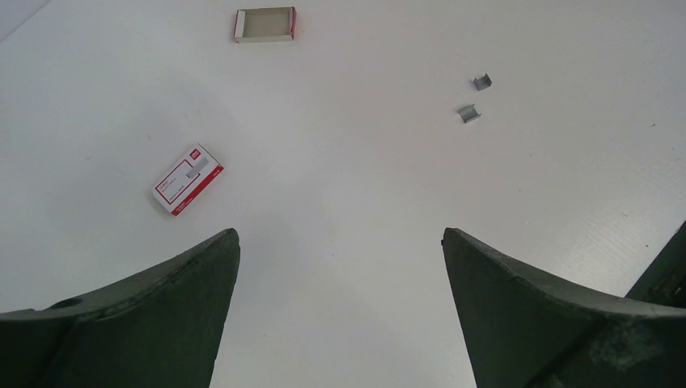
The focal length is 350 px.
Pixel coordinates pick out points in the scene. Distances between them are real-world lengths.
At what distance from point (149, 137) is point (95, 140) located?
2.58 inches

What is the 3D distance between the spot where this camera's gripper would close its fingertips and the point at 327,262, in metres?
0.187

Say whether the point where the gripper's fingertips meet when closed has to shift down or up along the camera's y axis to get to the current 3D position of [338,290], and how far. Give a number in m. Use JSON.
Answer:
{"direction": "down", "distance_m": 0.069}

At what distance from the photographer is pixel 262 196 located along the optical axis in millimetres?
352

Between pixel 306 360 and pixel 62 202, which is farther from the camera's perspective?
pixel 62 202

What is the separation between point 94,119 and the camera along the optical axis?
0.395 m

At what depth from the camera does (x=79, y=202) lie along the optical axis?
371 mm

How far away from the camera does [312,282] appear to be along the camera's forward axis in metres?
0.327

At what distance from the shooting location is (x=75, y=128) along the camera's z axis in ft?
1.294

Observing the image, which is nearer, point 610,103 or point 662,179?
point 662,179

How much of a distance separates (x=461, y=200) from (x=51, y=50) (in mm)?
515

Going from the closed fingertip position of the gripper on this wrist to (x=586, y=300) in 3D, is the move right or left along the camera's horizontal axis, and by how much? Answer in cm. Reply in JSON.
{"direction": "right", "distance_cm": 5.3}

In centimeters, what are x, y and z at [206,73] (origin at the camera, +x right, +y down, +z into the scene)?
(-15.8, -14.1, 39.4)

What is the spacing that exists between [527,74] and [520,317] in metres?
0.342

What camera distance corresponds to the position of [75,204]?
1.218 ft

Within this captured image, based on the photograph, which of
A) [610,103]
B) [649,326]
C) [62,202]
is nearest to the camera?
[649,326]

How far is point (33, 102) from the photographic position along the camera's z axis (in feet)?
1.342

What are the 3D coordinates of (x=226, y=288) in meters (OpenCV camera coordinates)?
(-0.046, 0.035, 0.132)

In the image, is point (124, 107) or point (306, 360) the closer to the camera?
point (306, 360)

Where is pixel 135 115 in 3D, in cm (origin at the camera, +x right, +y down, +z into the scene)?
(-23.8, -9.2, 39.1)

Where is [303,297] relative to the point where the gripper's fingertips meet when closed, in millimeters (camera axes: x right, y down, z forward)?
(-37, 77, 175)

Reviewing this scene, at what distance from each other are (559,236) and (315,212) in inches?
8.93

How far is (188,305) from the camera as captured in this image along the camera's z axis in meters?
0.101

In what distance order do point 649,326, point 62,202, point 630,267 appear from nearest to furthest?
point 649,326 < point 630,267 < point 62,202

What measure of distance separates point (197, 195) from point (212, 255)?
0.264m

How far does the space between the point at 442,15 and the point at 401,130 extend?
0.144 meters

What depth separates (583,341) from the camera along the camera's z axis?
0.206 ft
